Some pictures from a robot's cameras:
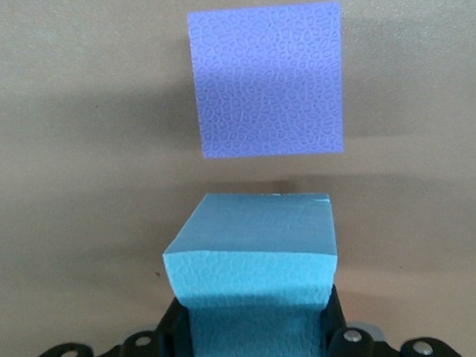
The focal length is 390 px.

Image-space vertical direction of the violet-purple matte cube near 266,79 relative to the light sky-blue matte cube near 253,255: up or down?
up
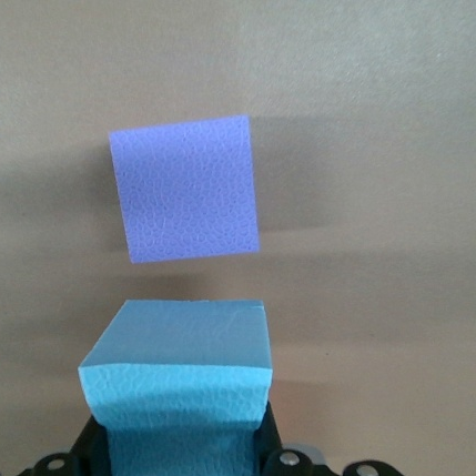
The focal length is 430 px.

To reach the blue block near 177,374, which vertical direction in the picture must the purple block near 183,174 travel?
down
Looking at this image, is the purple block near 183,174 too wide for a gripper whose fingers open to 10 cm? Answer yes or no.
no
